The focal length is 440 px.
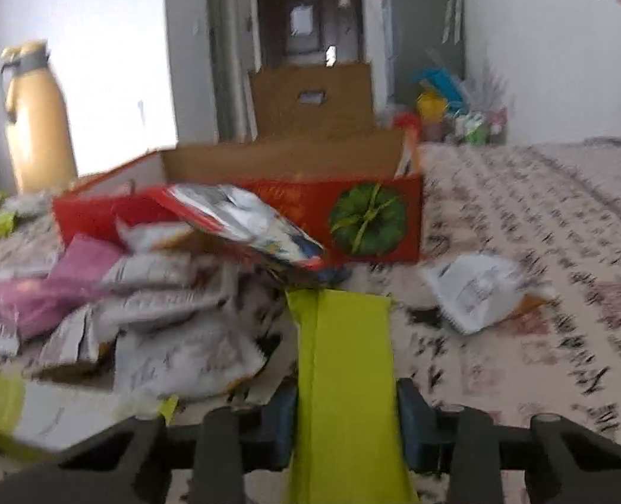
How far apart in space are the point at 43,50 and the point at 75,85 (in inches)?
98.35

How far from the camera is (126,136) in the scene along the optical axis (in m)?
2.871

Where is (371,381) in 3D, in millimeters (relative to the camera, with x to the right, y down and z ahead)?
(17, 37, 123)

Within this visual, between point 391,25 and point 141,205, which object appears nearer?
point 141,205

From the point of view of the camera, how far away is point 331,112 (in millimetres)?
1309

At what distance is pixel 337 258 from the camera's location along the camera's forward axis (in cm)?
33.4

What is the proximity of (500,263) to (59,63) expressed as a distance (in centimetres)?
344.2

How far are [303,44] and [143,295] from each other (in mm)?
4843

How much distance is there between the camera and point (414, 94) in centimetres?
294.7

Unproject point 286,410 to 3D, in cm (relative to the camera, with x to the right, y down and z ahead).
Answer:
(-0.6, 3.8, 10.1)

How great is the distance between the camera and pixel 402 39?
2821 millimetres

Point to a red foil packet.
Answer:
[251,224]

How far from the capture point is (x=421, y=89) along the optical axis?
291.8cm

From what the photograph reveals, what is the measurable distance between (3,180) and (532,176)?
3.949 m

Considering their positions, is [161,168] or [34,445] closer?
[34,445]

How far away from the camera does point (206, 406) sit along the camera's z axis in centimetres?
20.3

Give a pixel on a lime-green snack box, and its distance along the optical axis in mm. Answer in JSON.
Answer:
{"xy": [346, 366], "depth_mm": 128}

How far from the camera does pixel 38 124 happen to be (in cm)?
70.8

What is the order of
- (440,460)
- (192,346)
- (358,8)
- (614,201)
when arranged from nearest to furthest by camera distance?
1. (440,460)
2. (192,346)
3. (614,201)
4. (358,8)
